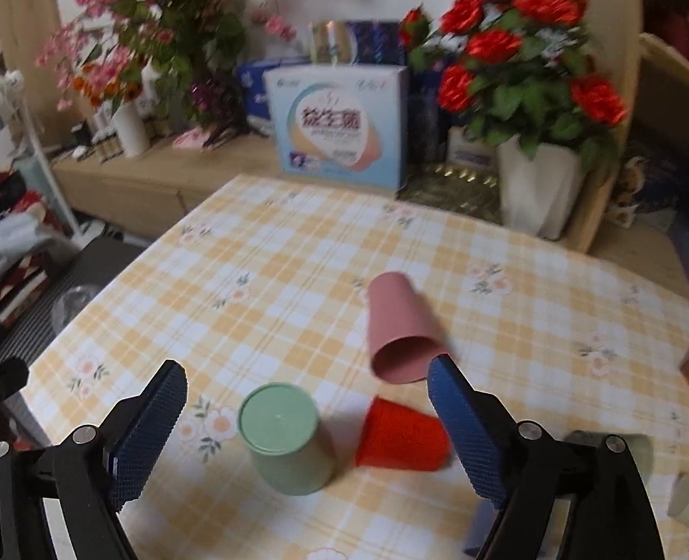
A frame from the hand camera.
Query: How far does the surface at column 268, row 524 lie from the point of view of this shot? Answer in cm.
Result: I'd estimate 22.7 centimetres.
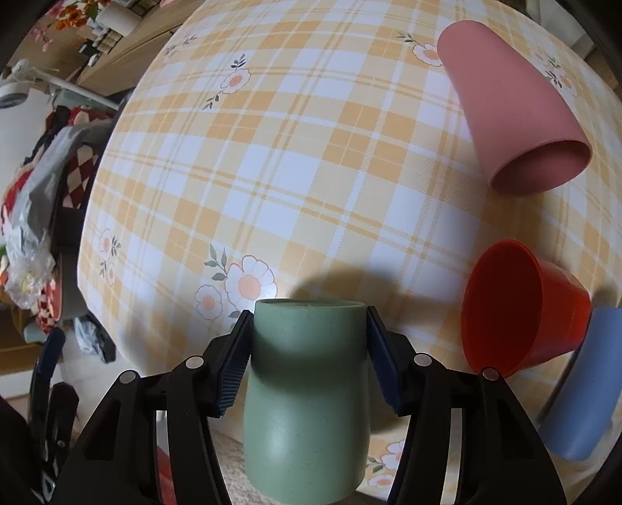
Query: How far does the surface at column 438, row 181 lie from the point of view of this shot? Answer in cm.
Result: I'd estimate 12.2 centimetres.
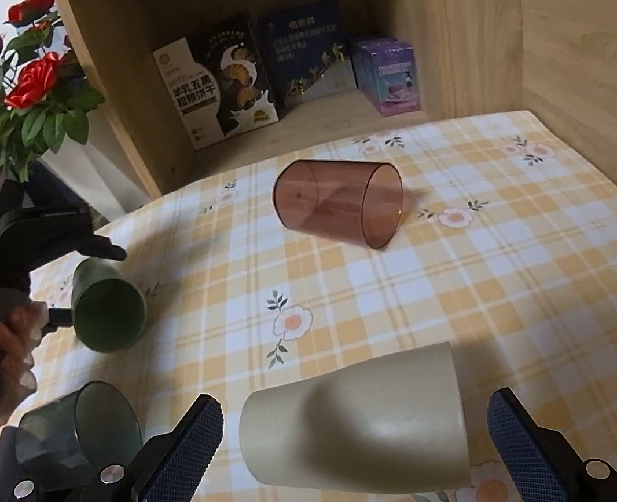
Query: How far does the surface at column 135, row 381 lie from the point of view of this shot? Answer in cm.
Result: I'd estimate 26.1 centimetres.
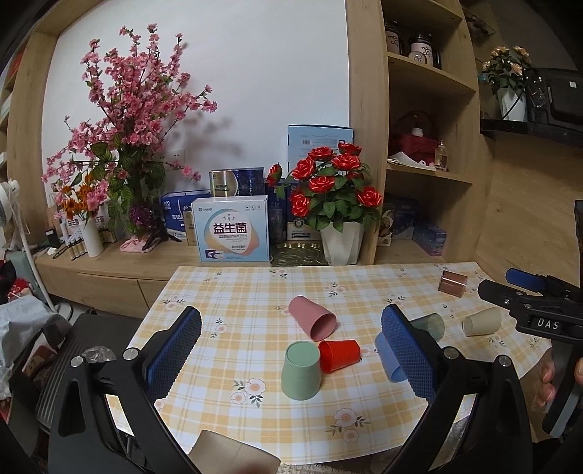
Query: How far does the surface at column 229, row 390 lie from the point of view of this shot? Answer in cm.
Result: I'd estimate 33.5 centimetres.
